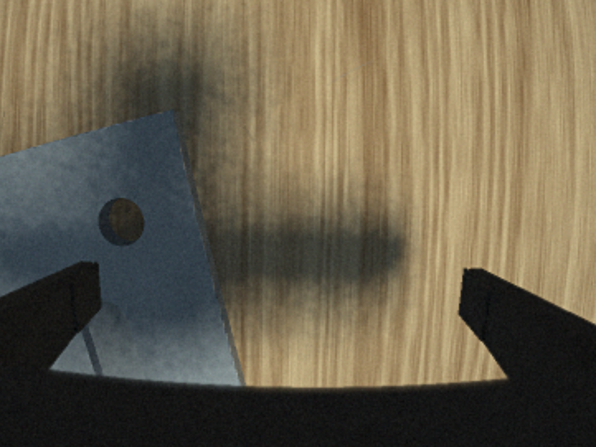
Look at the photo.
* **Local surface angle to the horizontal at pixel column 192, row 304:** 0°
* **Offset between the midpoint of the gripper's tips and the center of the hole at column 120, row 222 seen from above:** 6 cm
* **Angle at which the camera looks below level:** 82°
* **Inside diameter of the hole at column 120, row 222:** 2 cm
